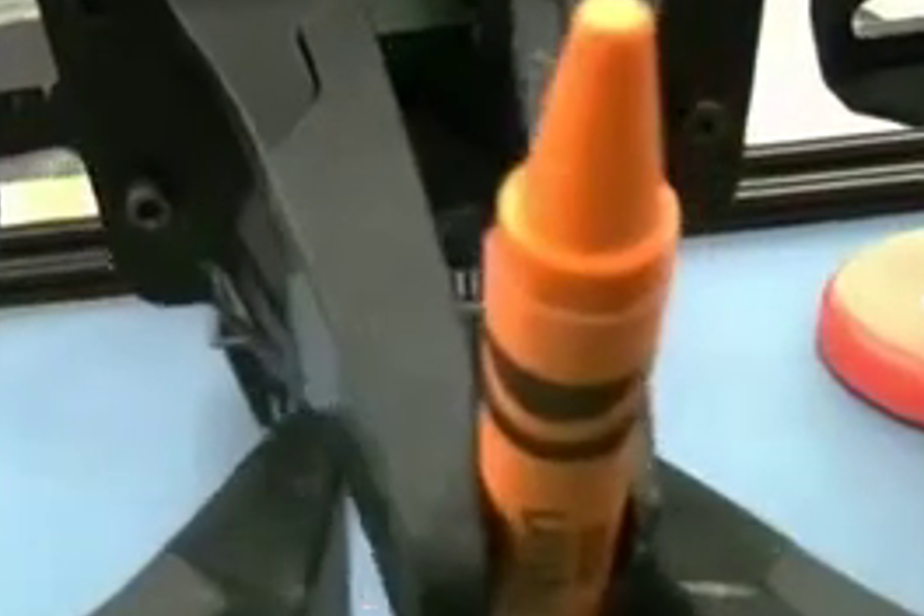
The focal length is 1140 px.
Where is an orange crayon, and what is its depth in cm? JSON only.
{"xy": [579, 264], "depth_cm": 5.6}
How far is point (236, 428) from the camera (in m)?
0.497
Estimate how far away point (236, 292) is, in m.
0.128
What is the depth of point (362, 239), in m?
0.085
